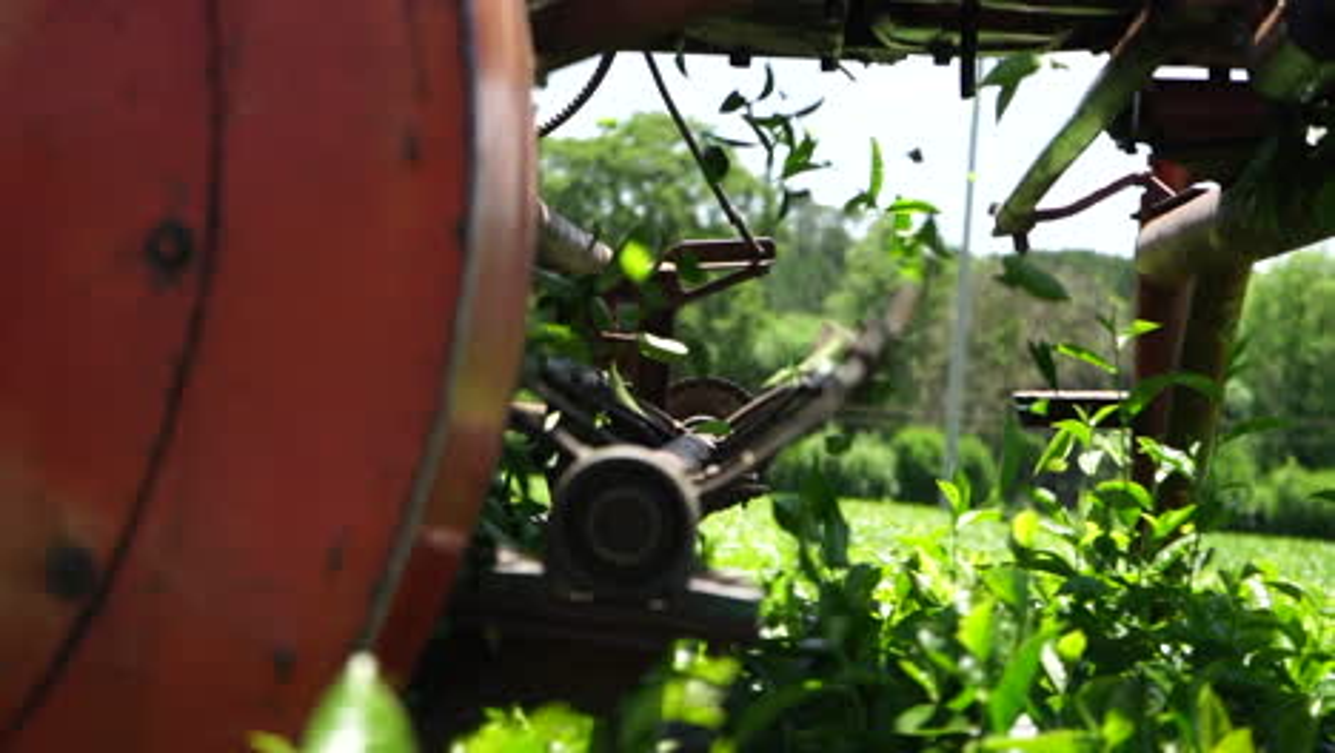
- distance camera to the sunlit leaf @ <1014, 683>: 6.6ft
